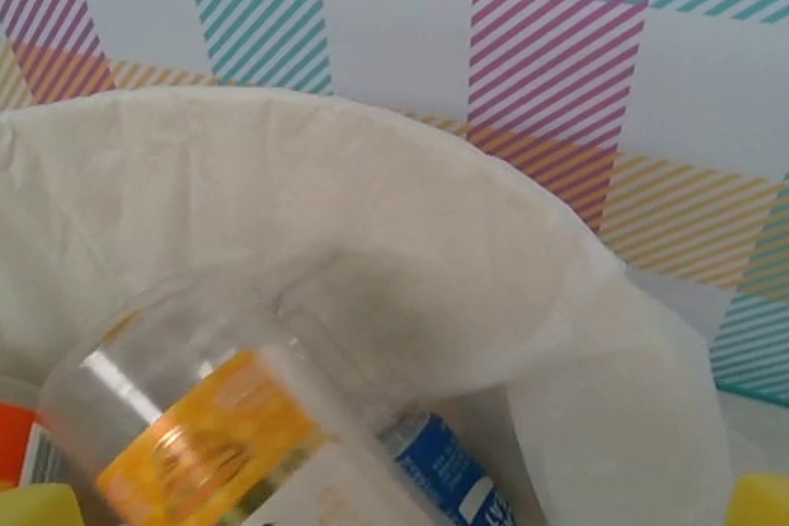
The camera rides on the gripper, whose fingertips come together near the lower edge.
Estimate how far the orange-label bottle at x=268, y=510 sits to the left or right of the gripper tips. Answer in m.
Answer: 0.029 metres left
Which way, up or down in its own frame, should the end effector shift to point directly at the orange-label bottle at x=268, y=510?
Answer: down
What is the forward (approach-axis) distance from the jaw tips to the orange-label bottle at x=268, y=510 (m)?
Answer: 0.053 metres
